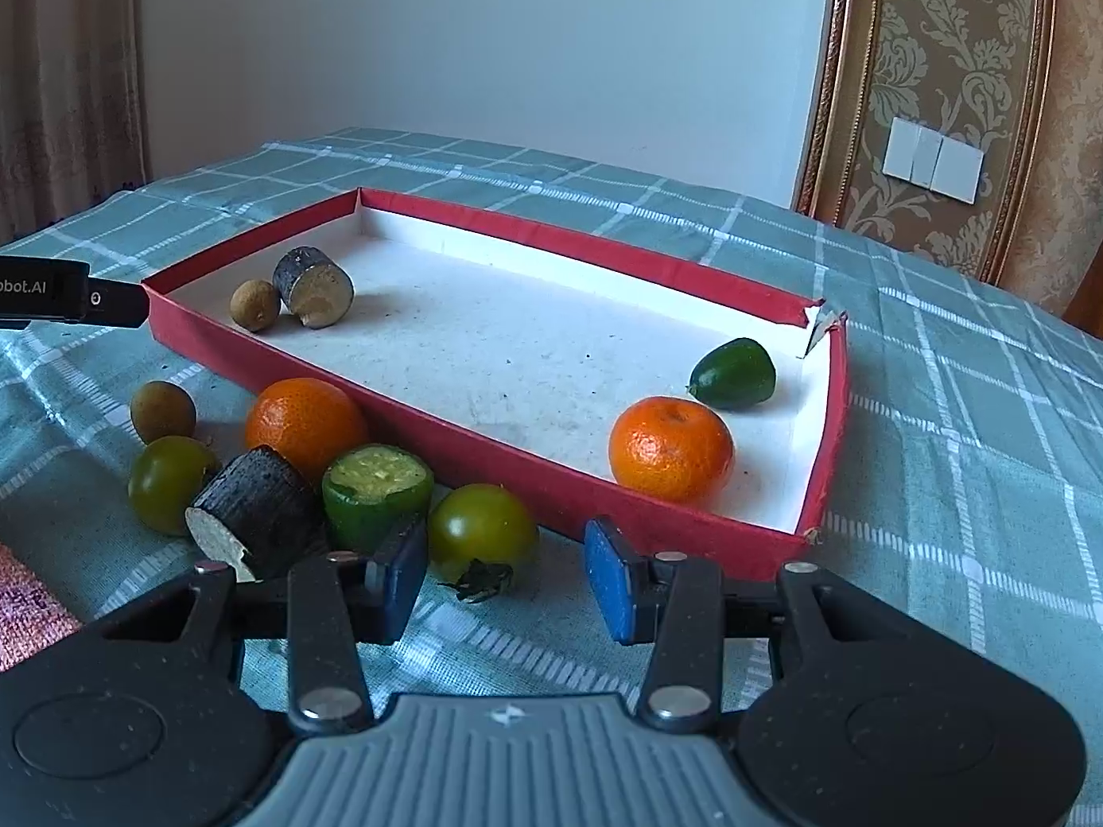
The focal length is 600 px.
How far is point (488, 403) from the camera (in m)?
0.25
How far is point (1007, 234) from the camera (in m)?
0.68
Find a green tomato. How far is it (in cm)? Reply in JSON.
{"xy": [174, 467], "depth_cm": 16.9}
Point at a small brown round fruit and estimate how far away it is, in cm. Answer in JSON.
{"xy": [161, 410], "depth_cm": 20.4}
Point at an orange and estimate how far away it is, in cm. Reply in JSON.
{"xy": [669, 446], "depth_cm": 19.2}
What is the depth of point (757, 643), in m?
0.15
